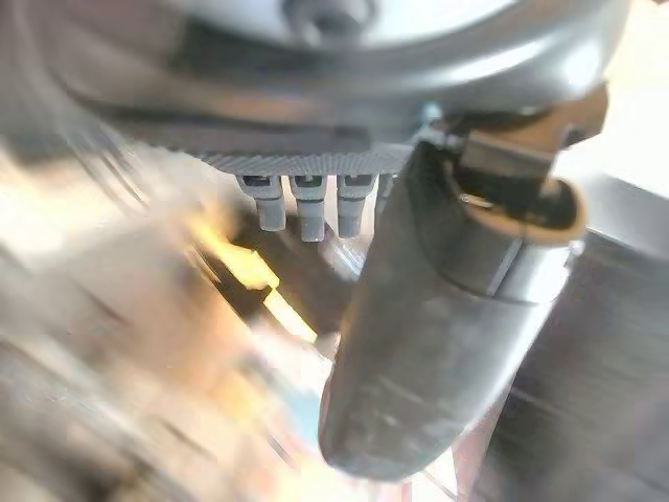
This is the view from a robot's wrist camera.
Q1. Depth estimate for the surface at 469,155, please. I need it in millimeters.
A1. roughly 48 mm

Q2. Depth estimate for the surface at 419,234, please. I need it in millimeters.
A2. roughly 53 mm

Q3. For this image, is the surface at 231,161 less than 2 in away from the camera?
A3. no

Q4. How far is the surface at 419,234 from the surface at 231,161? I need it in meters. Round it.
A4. roughly 0.05 m

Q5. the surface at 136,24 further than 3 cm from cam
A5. yes

